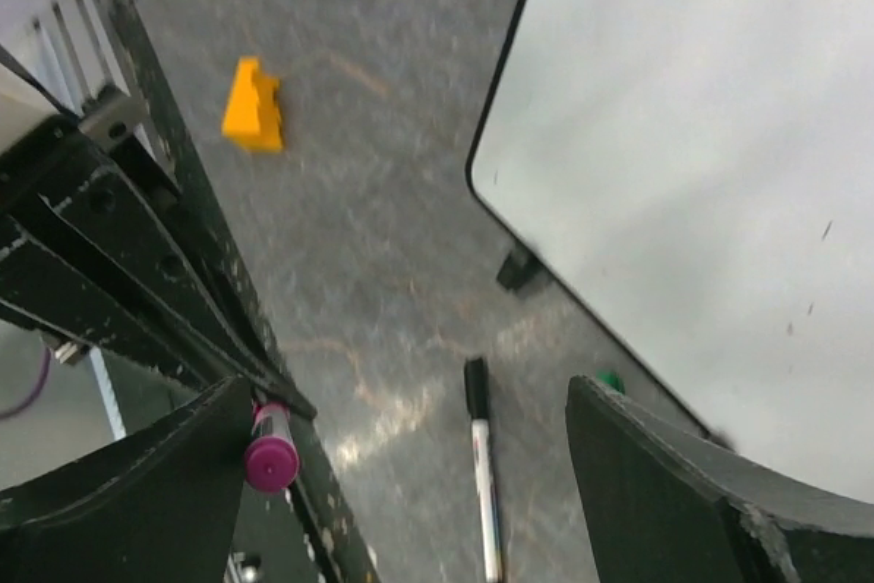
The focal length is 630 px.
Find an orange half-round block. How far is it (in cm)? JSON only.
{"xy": [254, 119], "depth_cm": 49.3}
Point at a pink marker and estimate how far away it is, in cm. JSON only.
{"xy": [271, 459], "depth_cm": 12.9}
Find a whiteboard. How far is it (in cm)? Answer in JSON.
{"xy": [759, 148], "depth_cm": 25.9}
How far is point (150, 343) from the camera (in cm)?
21.2
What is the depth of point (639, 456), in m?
0.100
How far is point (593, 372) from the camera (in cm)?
38.3
